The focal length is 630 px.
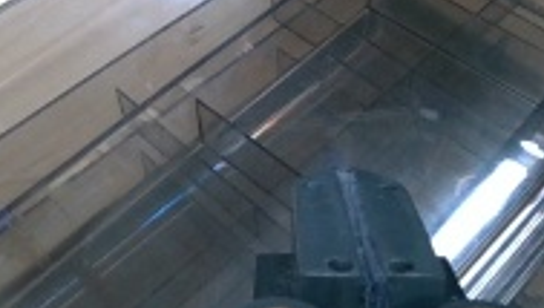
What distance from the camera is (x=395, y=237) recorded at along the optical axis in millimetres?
90

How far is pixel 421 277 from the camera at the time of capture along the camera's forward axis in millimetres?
80

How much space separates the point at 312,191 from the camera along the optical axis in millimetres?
110

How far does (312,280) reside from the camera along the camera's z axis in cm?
8.1
